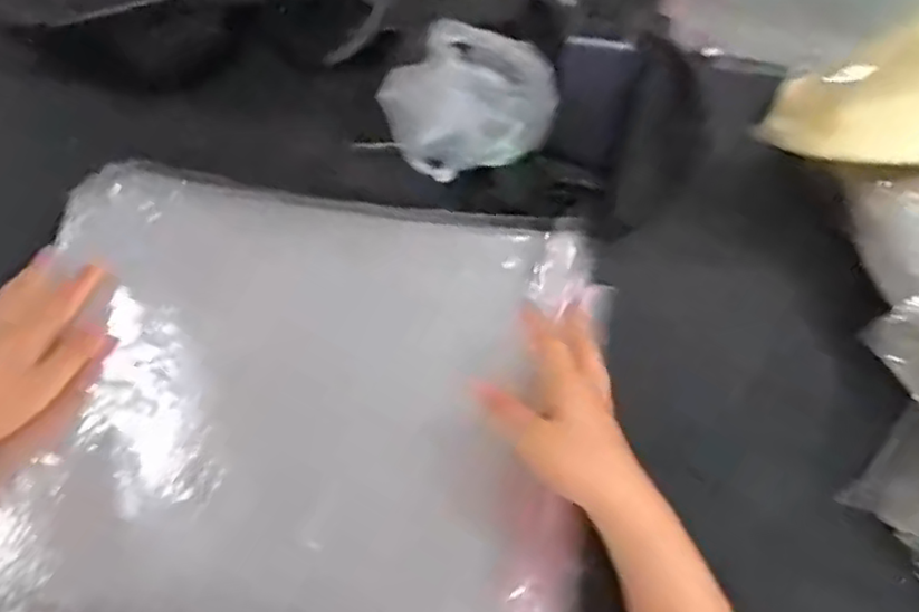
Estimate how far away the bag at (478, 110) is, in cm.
57.4
